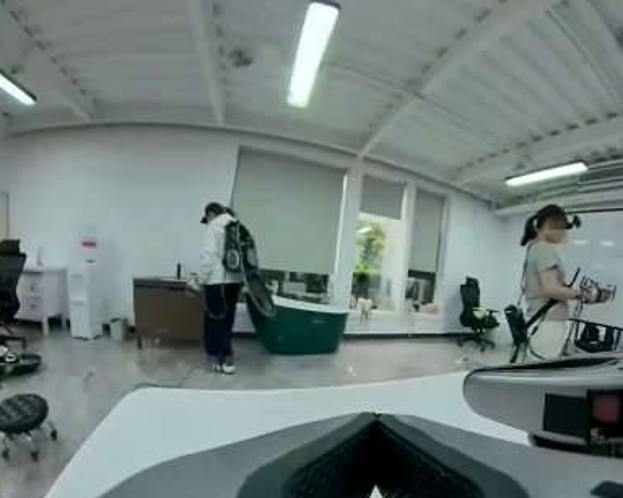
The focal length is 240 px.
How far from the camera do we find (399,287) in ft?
12.019

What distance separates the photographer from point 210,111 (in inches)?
120.74

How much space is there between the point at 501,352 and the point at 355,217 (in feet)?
10.276

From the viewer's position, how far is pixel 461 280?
382.5 cm

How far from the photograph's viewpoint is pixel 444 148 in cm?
309.7

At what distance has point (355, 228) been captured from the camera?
3.634 m

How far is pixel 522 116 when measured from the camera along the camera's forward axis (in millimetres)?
1917

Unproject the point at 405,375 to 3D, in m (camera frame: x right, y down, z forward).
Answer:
(0.938, 1.297, 2.179)

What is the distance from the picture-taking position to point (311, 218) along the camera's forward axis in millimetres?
3597

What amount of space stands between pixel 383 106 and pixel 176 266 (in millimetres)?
3128

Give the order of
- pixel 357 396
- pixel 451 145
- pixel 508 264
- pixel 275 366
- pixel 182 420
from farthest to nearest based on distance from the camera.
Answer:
pixel 508 264, pixel 451 145, pixel 275 366, pixel 357 396, pixel 182 420

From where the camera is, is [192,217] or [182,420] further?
[192,217]

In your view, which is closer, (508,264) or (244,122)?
(244,122)

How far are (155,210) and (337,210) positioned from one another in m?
2.459

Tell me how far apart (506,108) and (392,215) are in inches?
86.84

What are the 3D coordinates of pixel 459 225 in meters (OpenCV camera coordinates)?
(2.571, -0.503, 3.875)

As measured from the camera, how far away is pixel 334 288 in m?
3.553

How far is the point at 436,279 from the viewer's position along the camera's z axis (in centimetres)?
384.9

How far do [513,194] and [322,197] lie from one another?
3513mm

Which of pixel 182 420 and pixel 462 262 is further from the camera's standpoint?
pixel 462 262

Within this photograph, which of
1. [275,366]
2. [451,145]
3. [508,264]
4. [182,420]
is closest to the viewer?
[182,420]

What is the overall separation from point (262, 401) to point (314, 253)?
115.19 inches

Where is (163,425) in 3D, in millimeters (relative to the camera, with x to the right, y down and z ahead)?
(-439, 455, 554)
